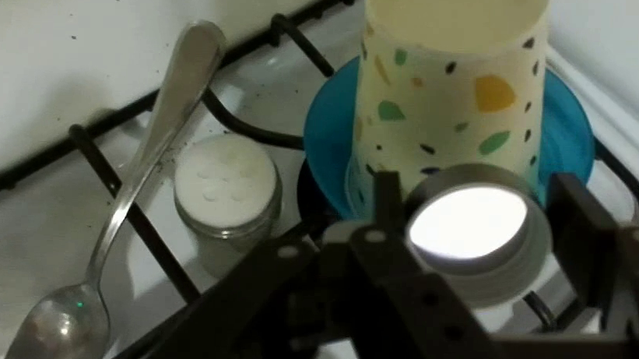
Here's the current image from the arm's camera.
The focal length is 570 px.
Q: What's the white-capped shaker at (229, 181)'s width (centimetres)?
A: 4.4 cm
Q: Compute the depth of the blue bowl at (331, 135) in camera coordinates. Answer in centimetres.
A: 24.0 cm
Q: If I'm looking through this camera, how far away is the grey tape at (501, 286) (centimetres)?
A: 16.1 cm
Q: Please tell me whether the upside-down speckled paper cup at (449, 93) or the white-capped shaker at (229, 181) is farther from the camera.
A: The white-capped shaker
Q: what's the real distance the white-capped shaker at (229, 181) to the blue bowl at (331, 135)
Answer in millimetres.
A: 47 mm
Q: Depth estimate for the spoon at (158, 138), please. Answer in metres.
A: 0.251 m
